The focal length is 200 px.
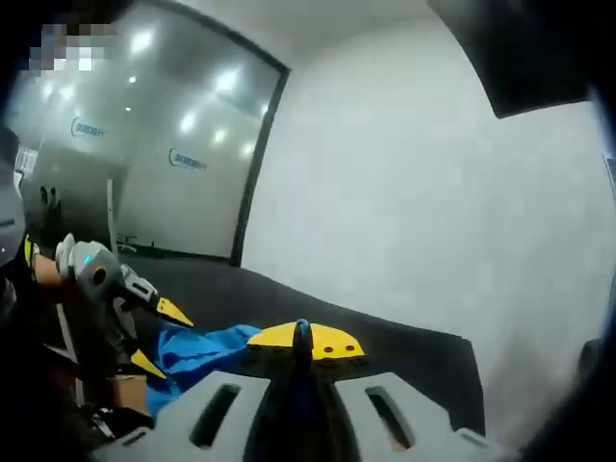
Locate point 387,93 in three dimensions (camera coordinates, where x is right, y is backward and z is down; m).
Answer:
(0.388, -0.758, -0.652)

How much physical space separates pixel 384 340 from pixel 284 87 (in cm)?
168.3

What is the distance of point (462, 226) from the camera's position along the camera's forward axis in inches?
20.82

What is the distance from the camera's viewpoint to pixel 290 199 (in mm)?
1042

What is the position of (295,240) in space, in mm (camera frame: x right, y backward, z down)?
(-55, -982, 49)

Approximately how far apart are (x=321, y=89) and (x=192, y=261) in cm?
125.5

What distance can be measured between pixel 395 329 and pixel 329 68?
1462 millimetres

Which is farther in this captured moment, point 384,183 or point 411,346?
point 384,183

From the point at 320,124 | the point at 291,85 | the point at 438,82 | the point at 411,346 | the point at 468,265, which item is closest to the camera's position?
the point at 411,346

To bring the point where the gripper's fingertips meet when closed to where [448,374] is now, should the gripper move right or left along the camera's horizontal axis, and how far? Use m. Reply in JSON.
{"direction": "right", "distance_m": 0.278}

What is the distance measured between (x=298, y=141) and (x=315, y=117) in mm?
172

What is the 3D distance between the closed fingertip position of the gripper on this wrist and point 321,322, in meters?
0.470

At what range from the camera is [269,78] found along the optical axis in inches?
48.45

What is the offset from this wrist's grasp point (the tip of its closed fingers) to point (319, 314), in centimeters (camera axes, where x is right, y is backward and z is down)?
(3.0, -49.0, 21.7)

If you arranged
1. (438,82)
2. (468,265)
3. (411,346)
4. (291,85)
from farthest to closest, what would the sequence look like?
1. (291,85)
2. (438,82)
3. (468,265)
4. (411,346)

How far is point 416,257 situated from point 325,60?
1.391 meters

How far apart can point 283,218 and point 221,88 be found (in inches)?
36.98

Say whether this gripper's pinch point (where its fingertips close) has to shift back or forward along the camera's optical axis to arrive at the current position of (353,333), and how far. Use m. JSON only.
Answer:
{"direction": "forward", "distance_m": 0.360}

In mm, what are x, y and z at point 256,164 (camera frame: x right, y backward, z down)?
(-326, -1257, -432)

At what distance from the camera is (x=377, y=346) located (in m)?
0.412

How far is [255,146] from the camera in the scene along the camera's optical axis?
4.131ft

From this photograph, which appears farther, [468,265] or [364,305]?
[364,305]

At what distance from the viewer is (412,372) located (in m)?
0.292

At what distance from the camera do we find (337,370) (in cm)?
6.1

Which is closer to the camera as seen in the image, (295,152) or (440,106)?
(440,106)

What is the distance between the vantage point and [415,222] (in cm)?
64.2

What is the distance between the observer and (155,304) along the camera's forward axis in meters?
0.201
